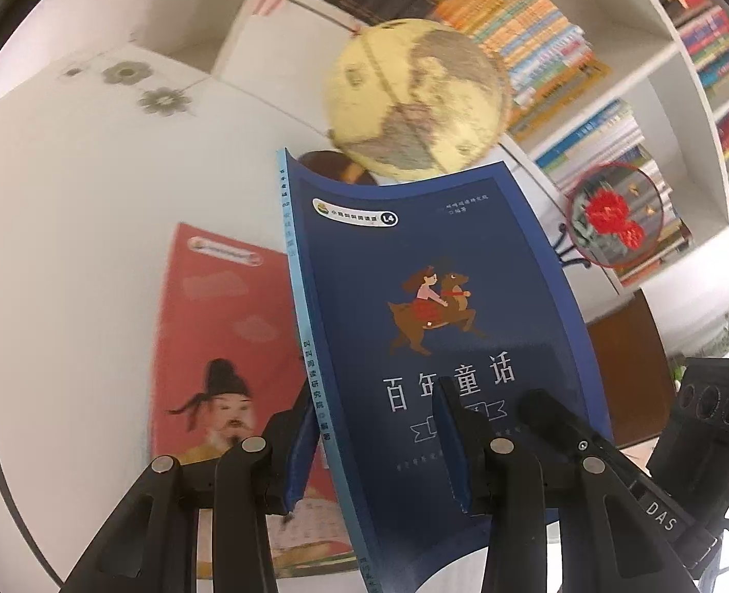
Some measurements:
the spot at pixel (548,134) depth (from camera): 15.3 in.
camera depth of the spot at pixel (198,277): 7.2 in.
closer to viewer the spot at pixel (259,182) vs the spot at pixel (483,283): The spot at pixel (483,283).
